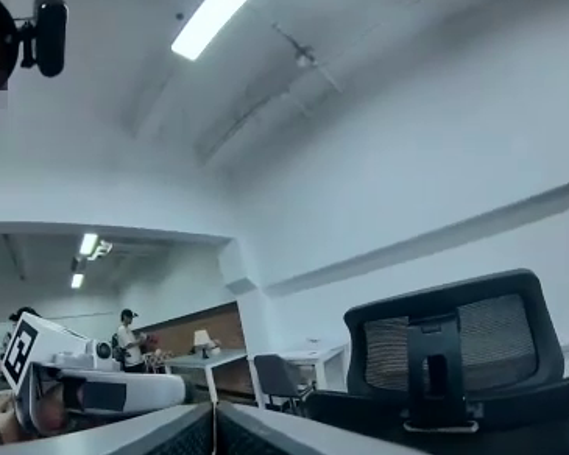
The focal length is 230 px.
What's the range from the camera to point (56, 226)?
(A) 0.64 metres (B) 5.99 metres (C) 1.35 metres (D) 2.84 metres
(C)
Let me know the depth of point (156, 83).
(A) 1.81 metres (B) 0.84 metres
(A)
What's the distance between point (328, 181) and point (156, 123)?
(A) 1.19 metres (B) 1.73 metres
(B)
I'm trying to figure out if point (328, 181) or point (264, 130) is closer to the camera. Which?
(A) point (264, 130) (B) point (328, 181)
(B)
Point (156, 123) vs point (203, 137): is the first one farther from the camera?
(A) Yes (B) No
(B)
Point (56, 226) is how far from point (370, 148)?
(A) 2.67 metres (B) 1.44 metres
(A)
